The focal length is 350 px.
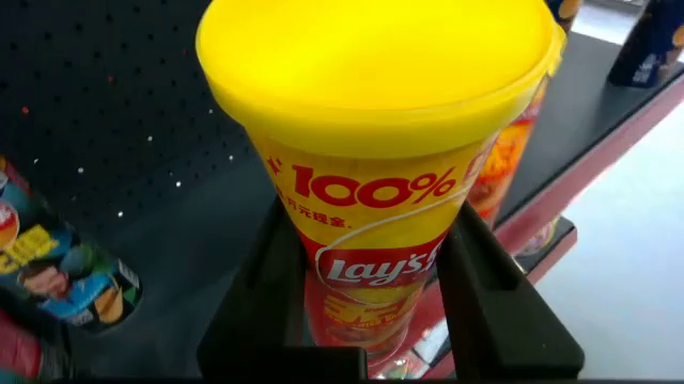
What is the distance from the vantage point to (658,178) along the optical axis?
162.5 cm

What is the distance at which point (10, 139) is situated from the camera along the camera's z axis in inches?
12.95

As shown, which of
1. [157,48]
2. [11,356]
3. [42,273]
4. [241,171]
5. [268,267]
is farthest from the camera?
[241,171]

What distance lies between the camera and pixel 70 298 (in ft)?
0.944

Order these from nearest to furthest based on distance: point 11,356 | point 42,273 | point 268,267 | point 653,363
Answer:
point 268,267
point 11,356
point 42,273
point 653,363

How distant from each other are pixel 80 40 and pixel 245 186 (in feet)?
0.723

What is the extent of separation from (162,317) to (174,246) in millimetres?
86

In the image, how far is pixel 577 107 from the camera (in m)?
0.488

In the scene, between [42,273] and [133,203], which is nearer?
[42,273]

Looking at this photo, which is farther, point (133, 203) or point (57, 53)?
point (133, 203)

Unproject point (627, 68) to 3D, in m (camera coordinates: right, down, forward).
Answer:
(0.410, -0.190, 0.504)

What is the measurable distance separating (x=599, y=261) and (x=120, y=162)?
1588 millimetres

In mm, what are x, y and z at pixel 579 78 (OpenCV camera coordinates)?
(363, -188, 537)

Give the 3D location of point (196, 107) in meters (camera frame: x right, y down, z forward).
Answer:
(-0.178, -0.110, 0.413)

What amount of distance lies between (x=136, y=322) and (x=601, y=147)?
55.7 cm

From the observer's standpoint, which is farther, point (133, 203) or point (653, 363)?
point (653, 363)

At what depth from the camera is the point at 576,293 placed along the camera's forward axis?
1.260m

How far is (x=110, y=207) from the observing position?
1.352 ft

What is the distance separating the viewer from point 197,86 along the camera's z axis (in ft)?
1.319

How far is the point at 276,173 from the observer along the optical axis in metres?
0.070

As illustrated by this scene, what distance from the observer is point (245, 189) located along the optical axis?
1.464ft

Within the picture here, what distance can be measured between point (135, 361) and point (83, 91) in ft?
0.878

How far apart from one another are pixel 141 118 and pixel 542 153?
475 millimetres
